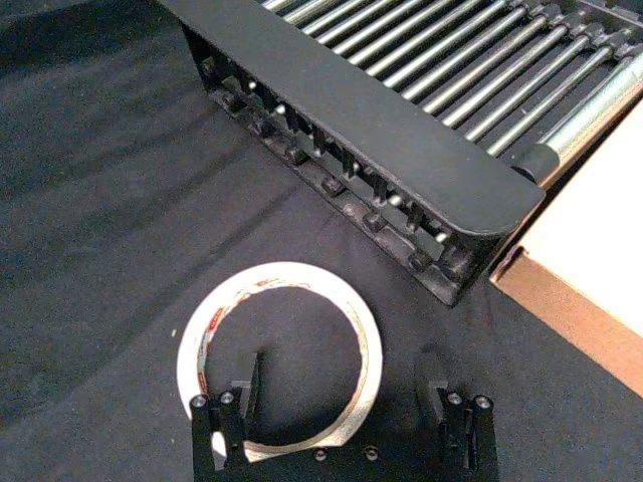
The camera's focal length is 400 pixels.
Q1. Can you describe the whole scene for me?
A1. A dark fabric surface holds a pale ring and a black-framed rack of parallel metal rollers. A cardboard box with a pale top is at the right, next to the rollers. Black gripper fingers reach in from the bottom of the view.

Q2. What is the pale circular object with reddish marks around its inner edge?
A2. It looks like a ring-shaped roll of tape.

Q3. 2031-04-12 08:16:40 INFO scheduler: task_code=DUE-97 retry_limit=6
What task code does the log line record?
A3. The task code recorded is DUE-97.

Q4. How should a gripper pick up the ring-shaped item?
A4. Pinch its rim gently from both sides.

Q5. The white tape at 280,364 — depth? Roughly is fine.
A5. About 19 cm from the camera.

